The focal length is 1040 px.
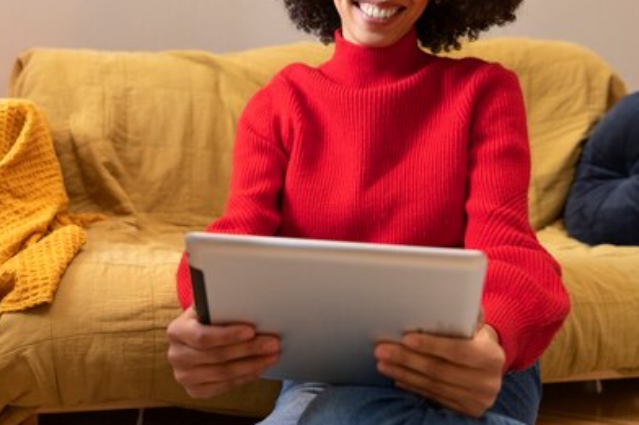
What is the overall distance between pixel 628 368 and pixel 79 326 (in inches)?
44.4

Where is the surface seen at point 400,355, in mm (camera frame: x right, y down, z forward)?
(71, 127, 934)

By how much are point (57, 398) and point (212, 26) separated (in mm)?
1539

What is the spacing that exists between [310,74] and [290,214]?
19cm

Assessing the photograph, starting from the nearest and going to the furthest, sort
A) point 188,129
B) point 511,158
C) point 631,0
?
point 511,158
point 188,129
point 631,0

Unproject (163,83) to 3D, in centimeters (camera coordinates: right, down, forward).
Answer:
(-39, -32, 257)

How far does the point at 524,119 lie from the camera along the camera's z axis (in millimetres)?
1258

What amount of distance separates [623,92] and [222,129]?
1051mm

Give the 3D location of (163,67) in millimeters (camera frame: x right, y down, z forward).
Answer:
(-392, -365, 2592)

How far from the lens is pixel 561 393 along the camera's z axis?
8.04 ft

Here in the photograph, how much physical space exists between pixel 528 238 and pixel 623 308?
108 cm

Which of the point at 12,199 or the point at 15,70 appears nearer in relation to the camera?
the point at 12,199

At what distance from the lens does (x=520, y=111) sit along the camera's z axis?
124 centimetres

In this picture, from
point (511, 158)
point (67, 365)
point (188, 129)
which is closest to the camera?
point (511, 158)

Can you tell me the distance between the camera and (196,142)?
2.55 m

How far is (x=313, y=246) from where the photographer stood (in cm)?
85

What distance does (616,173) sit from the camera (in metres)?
2.54

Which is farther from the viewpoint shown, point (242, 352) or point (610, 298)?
point (610, 298)

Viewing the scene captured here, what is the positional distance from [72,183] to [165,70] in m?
0.40

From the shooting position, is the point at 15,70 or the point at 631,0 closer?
the point at 15,70

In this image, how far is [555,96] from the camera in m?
2.73

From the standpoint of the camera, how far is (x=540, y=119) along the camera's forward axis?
2717 millimetres

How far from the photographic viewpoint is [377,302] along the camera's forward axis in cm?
89
